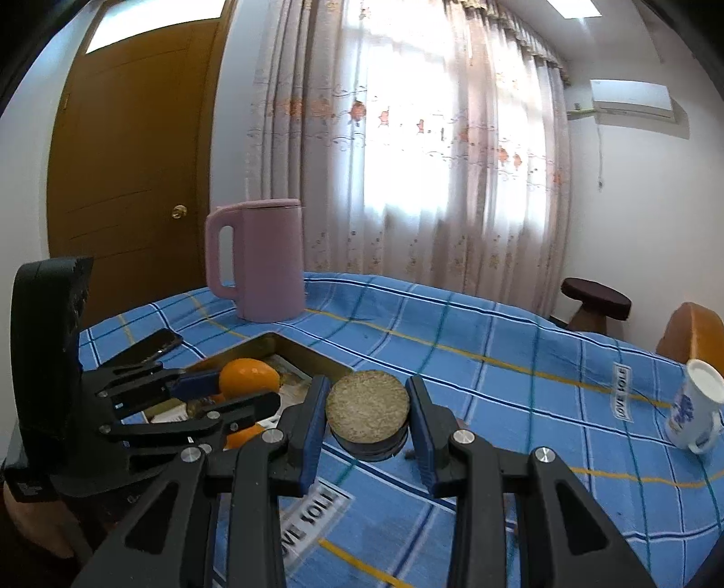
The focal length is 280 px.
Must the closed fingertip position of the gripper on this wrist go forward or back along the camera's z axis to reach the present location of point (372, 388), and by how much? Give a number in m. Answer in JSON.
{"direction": "back", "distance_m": 0.018}

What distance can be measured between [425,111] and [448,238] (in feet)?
2.25

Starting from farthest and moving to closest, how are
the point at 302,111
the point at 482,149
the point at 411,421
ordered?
the point at 482,149 → the point at 302,111 → the point at 411,421

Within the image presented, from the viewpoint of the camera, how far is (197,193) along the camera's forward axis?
90.3 centimetres

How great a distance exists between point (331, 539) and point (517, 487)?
156 millimetres

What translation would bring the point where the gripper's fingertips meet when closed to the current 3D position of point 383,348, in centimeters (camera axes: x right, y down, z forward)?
(2.6, 1.8, 28.1)

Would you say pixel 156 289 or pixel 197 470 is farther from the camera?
pixel 156 289

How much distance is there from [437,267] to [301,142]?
93.9 centimetres

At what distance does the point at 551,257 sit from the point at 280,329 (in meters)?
2.29

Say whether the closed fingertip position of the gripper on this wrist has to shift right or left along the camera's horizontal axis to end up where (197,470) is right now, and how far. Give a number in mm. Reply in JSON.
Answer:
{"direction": "left", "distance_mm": 48}

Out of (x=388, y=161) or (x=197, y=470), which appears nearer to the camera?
(x=197, y=470)

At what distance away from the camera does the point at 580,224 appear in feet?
5.84

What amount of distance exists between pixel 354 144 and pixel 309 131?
196 millimetres

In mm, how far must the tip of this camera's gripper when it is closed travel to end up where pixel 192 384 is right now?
117

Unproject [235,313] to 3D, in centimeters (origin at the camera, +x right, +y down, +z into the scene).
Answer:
(-25.0, 0.3, 49.9)

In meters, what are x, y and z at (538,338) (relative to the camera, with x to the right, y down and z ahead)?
(0.256, 0.040, 0.351)

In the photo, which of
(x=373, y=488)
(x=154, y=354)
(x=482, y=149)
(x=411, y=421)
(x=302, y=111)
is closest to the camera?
(x=411, y=421)

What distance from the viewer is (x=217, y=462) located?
0.219ft

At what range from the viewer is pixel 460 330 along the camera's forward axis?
41.0 centimetres

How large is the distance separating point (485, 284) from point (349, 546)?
5.649ft

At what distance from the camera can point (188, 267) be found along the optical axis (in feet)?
3.23

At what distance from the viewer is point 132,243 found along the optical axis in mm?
783

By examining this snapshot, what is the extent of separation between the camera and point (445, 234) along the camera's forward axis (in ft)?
4.57

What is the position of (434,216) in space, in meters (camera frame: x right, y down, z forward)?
(0.353, -0.484, 1.333)

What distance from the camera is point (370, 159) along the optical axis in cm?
106.0

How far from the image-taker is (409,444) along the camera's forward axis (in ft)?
0.78

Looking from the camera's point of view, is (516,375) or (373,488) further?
(516,375)
